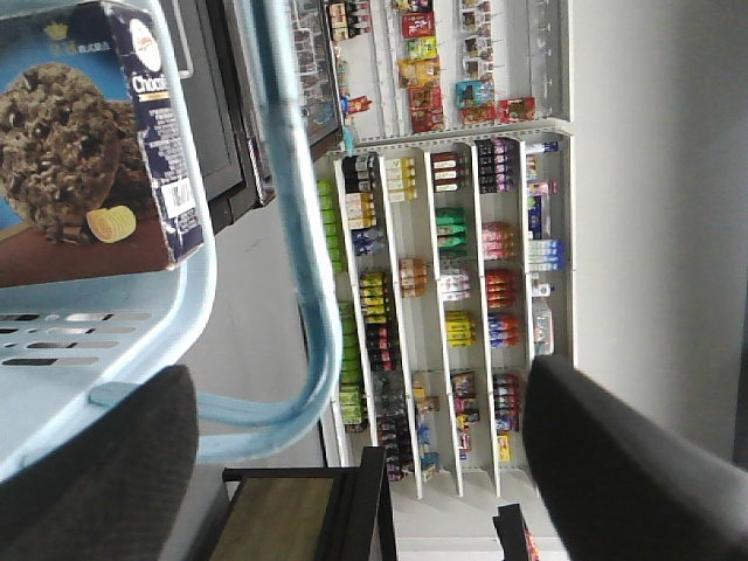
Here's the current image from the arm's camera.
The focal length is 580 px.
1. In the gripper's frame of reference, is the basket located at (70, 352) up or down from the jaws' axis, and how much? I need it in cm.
down by 6.3
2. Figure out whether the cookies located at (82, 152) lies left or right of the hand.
left
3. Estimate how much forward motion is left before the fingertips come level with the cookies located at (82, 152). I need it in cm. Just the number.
16.6
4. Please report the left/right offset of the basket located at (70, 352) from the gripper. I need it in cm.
left by 12.7
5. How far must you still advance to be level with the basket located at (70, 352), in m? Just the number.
0.126
